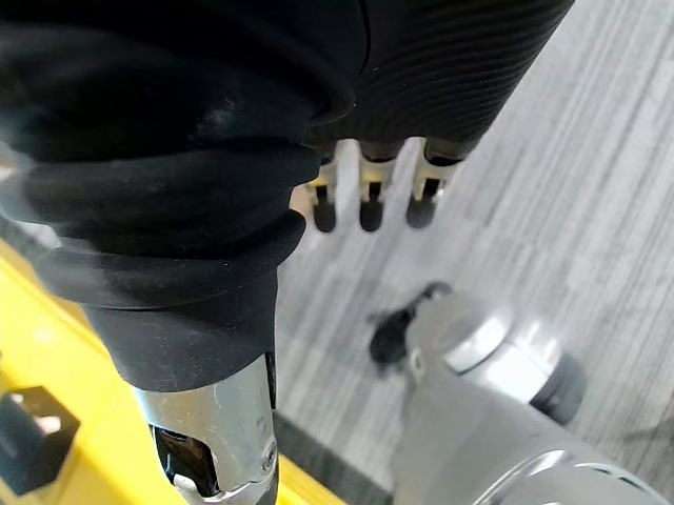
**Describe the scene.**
A close-up wrist view shows black, ribbed robot parts with a metal fitting below them, and three small dark-tipped prongs nearby. A blurry grey-and-white rounded machine part sits at the lower right, and something bright yellow is at the lower left. Behind them is a grey, streaked surface that looks like a floor.

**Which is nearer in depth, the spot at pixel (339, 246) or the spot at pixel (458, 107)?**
the spot at pixel (458, 107)

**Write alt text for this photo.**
Close-up of black and metal robot parts above a grey streaked floor, with a bright yellow surface at the lower left.

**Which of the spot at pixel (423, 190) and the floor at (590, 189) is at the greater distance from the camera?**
the floor at (590, 189)

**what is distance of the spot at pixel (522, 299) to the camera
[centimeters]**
approx. 56.4 centimeters

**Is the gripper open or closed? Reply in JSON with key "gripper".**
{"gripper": "unclear"}

